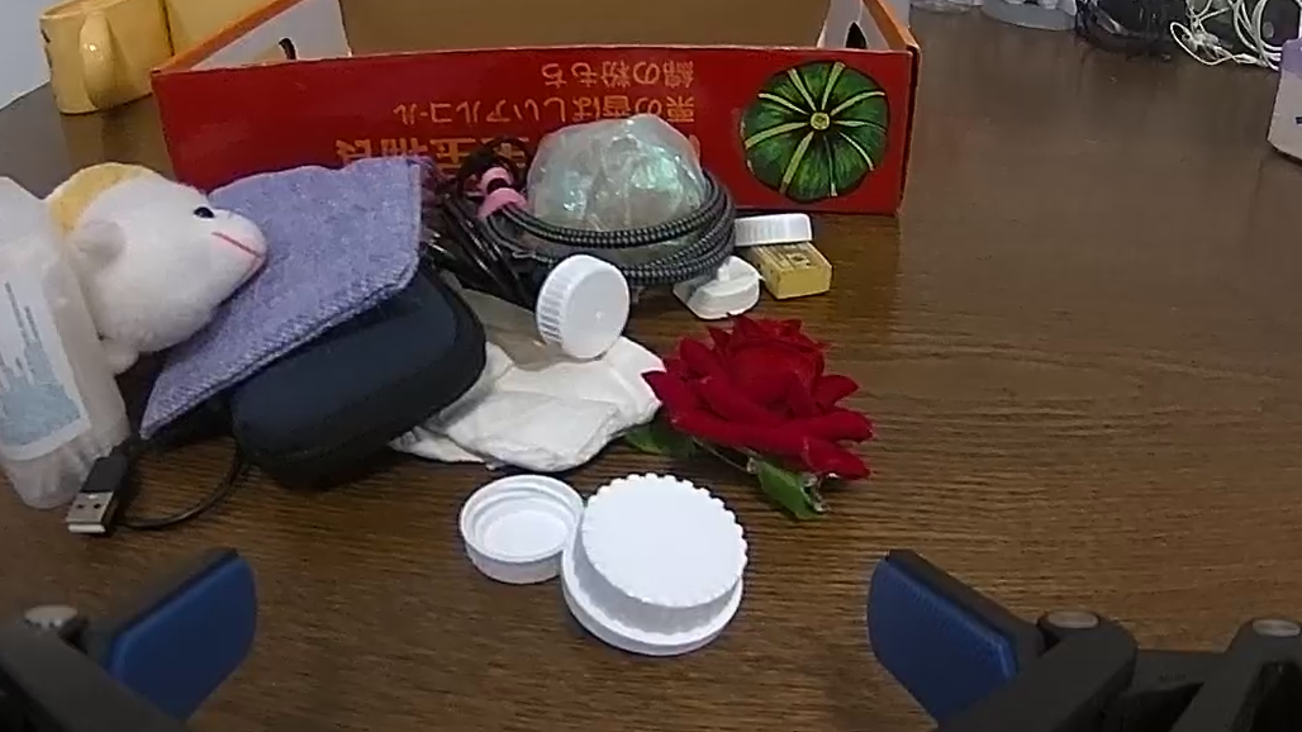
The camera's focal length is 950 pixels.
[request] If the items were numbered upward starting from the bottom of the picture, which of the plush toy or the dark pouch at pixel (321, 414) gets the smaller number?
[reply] the dark pouch
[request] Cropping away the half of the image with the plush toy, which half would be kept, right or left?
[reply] right
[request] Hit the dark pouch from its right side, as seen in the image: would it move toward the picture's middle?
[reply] no
